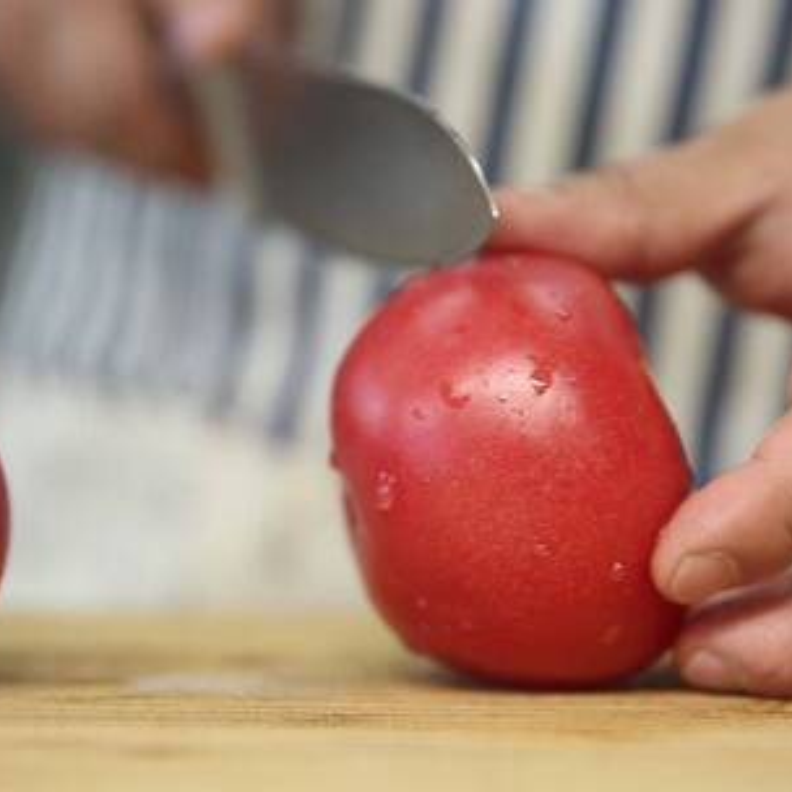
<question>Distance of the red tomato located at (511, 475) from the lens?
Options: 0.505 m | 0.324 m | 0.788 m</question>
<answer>0.505 m</answer>
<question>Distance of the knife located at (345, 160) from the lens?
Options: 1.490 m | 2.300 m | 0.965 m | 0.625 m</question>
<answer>0.625 m</answer>
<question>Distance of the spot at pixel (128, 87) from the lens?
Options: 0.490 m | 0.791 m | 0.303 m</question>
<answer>0.791 m</answer>
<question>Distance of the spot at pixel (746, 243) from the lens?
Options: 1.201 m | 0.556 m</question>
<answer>0.556 m</answer>
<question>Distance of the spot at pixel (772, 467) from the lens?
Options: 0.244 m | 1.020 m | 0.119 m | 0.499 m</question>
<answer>0.499 m</answer>
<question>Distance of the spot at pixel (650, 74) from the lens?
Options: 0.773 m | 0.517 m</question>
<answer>0.773 m</answer>
